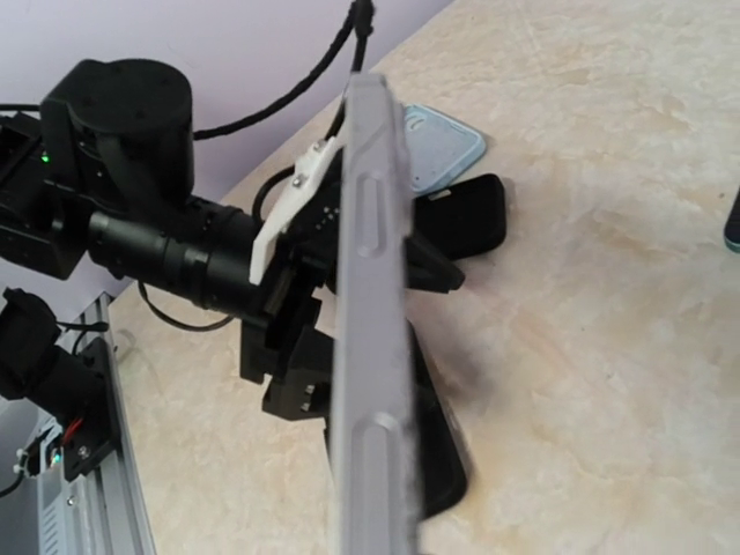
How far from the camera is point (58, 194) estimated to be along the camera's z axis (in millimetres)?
281

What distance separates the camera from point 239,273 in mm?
297

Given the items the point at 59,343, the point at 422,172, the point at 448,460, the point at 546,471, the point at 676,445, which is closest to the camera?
the point at 676,445

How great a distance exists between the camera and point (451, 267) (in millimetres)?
341

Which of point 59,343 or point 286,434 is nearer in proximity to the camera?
point 286,434

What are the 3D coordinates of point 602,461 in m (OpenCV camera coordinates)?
(0.116, 0.089, 0.267)

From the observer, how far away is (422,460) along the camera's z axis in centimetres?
32.0

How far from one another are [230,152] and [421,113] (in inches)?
11.55

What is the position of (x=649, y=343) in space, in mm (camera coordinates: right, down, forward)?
(151, 35, 294)

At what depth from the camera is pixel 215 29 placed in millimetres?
690

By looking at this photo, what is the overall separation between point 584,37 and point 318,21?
1.196 ft

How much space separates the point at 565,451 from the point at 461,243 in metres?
0.18

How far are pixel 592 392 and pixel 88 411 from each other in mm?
475

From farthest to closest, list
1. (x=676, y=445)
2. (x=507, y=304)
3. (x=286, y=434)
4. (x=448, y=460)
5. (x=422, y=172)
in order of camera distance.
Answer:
(x=422, y=172) → (x=286, y=434) → (x=507, y=304) → (x=448, y=460) → (x=676, y=445)

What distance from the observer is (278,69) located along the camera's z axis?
747mm

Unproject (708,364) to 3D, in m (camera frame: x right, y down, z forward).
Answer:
(0.171, 0.043, 0.267)

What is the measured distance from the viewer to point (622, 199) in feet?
1.21

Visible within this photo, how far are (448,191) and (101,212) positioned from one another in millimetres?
272

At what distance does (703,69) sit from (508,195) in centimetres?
18.6

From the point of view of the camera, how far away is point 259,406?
433 mm

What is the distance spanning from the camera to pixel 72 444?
529 millimetres

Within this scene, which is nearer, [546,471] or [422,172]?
[546,471]
